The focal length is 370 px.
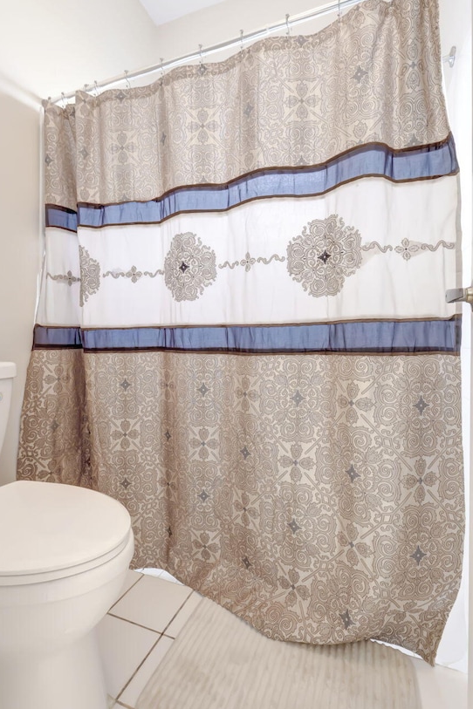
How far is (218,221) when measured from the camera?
47.9 inches

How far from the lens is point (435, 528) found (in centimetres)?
102

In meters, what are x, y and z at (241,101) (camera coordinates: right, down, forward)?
(0.01, -0.81, 1.14)

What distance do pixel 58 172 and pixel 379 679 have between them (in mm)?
1869

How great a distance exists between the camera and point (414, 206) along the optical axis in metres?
0.98

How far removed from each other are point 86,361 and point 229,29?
180 centimetres

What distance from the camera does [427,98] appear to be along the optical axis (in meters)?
0.96

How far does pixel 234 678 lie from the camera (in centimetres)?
98

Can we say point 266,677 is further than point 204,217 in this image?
No

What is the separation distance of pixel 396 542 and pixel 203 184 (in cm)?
123

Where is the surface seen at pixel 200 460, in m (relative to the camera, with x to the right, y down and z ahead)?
(-0.13, 0.36, 1.30)

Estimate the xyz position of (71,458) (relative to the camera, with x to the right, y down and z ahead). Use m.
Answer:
(-0.65, 0.40, 1.46)

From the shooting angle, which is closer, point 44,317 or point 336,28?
point 336,28

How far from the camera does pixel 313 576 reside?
114cm

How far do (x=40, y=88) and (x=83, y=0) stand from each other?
510 mm

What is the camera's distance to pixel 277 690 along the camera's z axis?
96cm

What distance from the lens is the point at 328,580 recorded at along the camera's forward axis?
112 cm

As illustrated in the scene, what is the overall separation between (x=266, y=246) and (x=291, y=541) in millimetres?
913

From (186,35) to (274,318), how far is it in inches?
70.0

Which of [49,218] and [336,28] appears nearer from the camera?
[336,28]

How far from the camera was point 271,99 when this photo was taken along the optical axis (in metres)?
1.10
